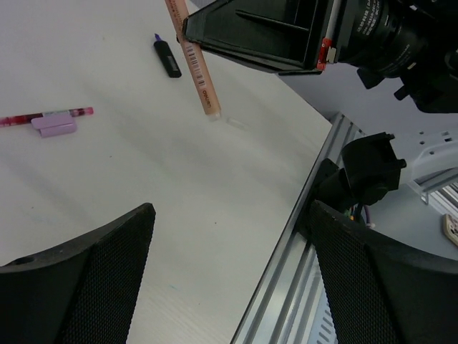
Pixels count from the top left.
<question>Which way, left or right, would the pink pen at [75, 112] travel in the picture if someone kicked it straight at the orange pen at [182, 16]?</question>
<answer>right</answer>
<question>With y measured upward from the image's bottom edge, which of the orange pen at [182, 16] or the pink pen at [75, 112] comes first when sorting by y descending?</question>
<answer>the orange pen</answer>
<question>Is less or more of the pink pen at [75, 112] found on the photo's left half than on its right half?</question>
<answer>more</answer>
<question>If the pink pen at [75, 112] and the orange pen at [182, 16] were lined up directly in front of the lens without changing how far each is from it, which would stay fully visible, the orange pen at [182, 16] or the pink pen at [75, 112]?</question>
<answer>the orange pen</answer>
